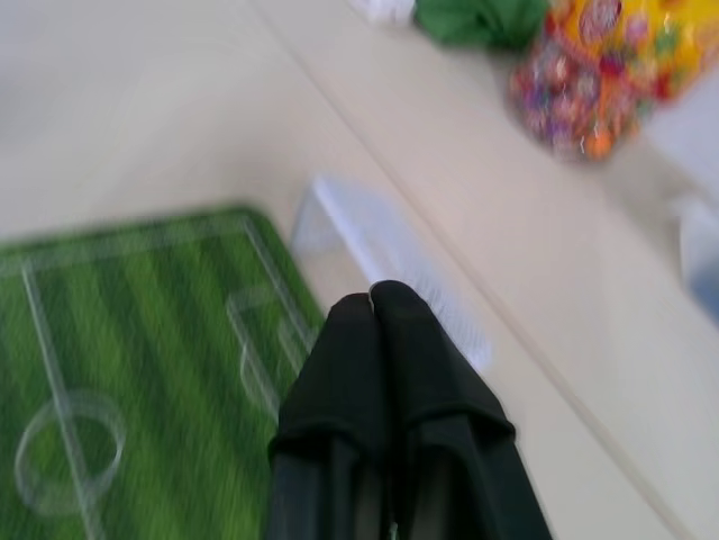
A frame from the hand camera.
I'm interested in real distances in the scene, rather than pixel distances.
The spot at pixel (x=693, y=232) lies at a distance from the spot at pixel (x=420, y=331) of about 0.42 metres.
The estimated depth of the spot at pixel (x=52, y=453) from the camera is 0.17 metres.
Comparing the spot at pixel (x=420, y=331) and the spot at pixel (x=60, y=401), the more distant object is the spot at pixel (x=60, y=401).
